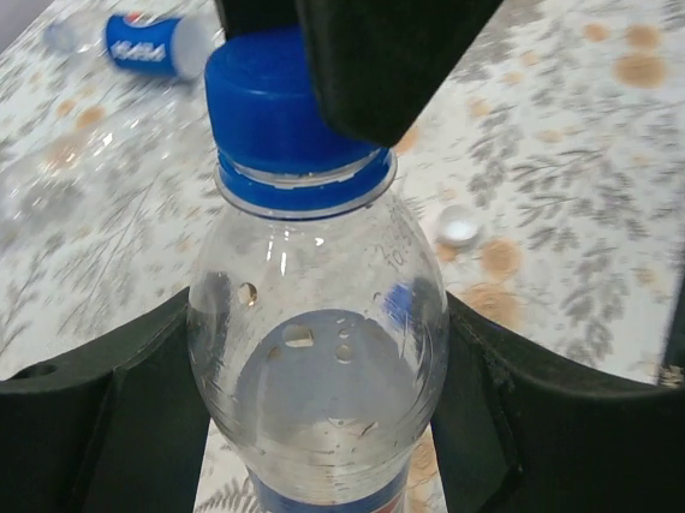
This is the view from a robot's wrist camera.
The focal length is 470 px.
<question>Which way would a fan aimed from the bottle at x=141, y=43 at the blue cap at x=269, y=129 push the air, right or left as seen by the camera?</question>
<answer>Right.</answer>
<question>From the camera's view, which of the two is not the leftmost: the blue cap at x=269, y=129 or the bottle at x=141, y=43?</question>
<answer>The blue cap.</answer>
